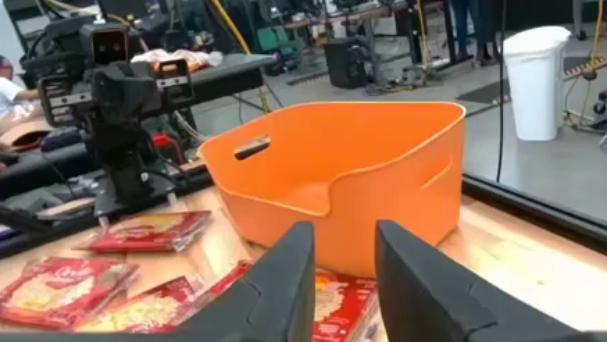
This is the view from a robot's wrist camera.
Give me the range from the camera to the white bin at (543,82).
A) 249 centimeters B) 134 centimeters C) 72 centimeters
A) 249 centimeters
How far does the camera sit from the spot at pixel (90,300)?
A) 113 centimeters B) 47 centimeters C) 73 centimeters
B) 47 centimeters
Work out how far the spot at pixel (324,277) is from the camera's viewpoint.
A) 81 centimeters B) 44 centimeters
B) 44 centimeters
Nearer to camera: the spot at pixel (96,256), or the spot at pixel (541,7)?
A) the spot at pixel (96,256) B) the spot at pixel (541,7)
A) the spot at pixel (96,256)
